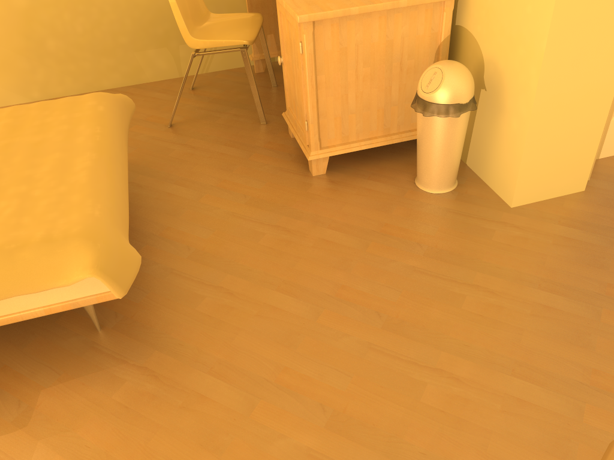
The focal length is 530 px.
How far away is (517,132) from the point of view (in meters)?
2.00

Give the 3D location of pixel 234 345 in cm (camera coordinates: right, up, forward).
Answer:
(-23, -36, 168)

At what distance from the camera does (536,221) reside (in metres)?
2.07

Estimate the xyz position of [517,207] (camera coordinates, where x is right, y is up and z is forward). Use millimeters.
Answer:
(850, 91, 2145)

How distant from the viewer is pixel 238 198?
2.32 metres

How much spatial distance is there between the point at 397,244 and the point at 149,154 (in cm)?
140

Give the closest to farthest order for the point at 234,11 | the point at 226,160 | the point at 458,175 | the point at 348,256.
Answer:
the point at 348,256 → the point at 458,175 → the point at 226,160 → the point at 234,11

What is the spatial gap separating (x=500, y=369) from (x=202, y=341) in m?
0.91

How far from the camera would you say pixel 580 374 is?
1.51m

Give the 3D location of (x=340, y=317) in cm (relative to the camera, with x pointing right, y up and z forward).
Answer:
(11, -29, 174)

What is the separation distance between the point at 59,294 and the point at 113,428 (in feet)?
1.38

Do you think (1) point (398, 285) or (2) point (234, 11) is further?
(2) point (234, 11)

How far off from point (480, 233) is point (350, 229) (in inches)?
19.5

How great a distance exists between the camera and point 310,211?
2.22 meters

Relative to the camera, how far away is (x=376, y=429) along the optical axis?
1420mm

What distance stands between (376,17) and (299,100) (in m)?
0.48

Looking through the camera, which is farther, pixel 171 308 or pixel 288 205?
pixel 288 205

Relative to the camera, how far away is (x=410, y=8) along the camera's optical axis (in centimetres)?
211

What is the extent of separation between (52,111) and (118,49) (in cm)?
130

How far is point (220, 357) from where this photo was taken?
164cm

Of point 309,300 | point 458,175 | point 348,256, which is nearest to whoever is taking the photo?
point 309,300

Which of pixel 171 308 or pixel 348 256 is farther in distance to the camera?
pixel 348 256

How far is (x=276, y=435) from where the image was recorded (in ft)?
4.68
